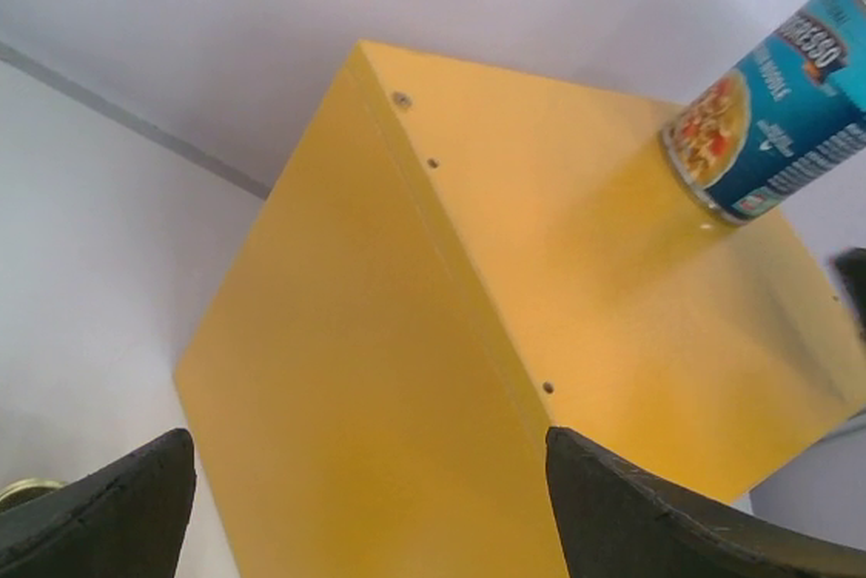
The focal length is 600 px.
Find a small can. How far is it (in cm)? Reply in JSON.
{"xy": [782, 119], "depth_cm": 32.2}
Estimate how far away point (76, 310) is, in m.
0.506
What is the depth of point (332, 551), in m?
0.355
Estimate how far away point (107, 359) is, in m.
0.501
